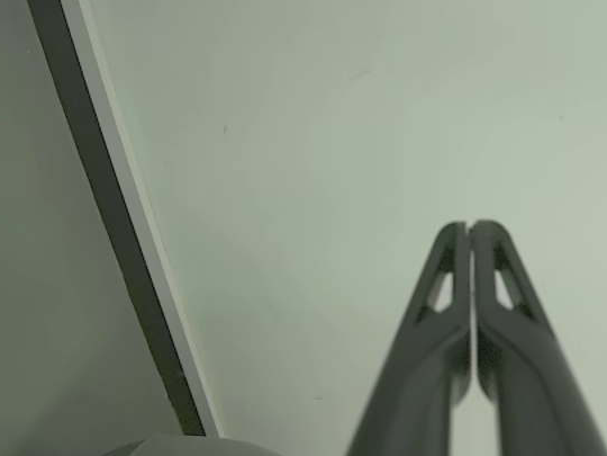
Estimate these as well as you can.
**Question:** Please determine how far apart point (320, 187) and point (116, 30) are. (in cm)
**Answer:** It comes to 29.9 cm.

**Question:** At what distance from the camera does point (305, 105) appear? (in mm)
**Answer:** It's roughly 685 mm from the lens.

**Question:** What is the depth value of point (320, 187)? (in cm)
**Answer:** It's 74.1 cm away.

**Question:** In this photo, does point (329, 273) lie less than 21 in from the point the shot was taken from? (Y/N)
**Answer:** N

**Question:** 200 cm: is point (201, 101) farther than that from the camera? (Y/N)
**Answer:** N

